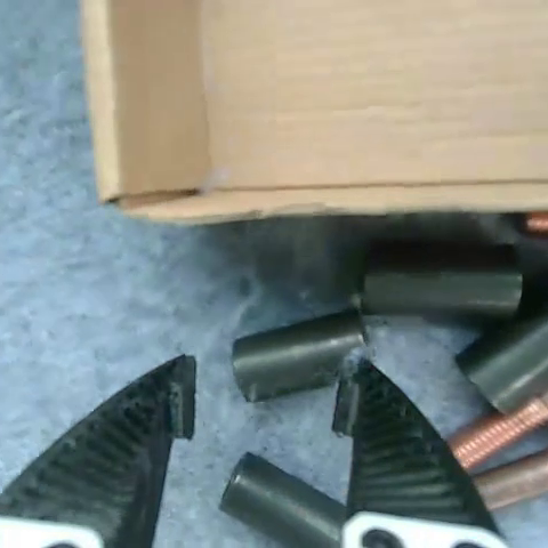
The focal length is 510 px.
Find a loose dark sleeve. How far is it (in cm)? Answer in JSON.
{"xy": [300, 355], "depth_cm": 12.9}
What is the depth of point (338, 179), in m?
0.130
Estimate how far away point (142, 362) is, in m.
0.156
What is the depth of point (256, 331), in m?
0.145
